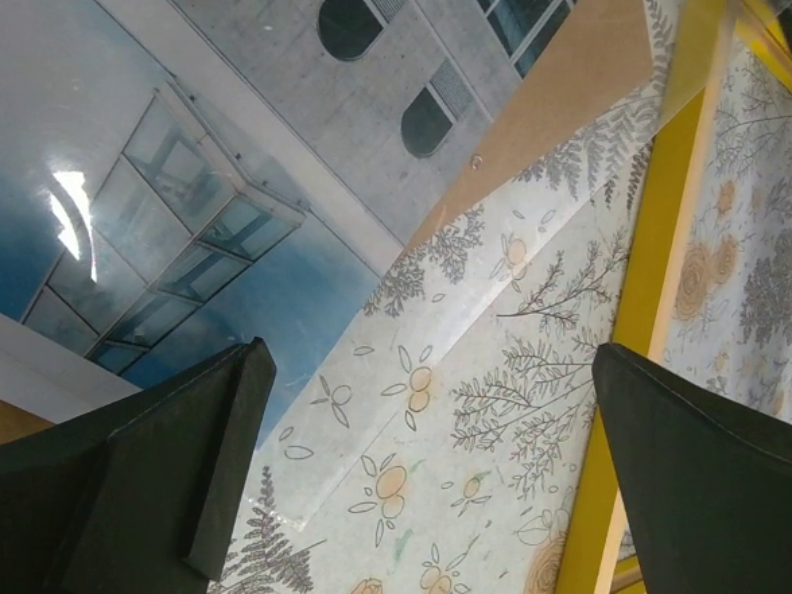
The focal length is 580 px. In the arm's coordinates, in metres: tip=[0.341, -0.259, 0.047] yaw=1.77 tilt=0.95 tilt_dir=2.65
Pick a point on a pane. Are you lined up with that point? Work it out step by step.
Pane: pixel (99, 298)
Spot straight below the gripper: (356, 324)
Offset right in the image ~ -0.067 m
Offset up in the image ~ 0.019 m
Image right, in the arm's axes = (cos(yaw), sin(yaw)) = (cos(1.77), sin(1.77)) = (-0.198, 0.980)
Image up, in the arm's axes = (-sin(yaw), cos(yaw)) = (-0.980, -0.198)
Move = offset right * image right + offset up * image up = -0.067 * (-0.198, 0.980) + 0.019 * (-0.980, -0.198) = (-0.005, -0.069) m
Goal = tip + move = (0.341, -0.259) + (-0.005, -0.069) = (0.336, -0.328) m
Length of the move = sqrt((-0.005)**2 + (-0.069)**2) = 0.069 m
Lined up (within 0.02 m)? 0.069 >= 0.02, so no
